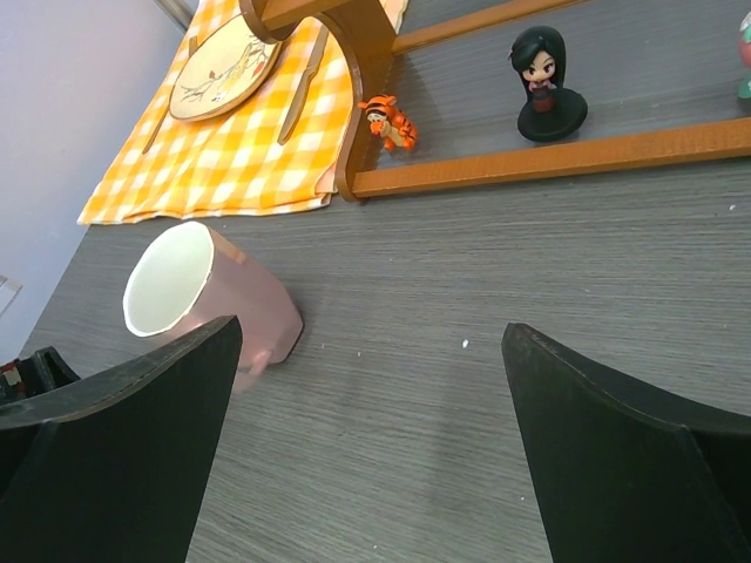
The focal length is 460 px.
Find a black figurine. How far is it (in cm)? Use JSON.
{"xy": [554, 112], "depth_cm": 31.6}
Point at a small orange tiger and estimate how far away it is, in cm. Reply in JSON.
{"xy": [392, 126], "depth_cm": 35.7}
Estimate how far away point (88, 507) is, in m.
0.075
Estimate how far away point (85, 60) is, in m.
0.681
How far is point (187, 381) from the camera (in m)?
0.112
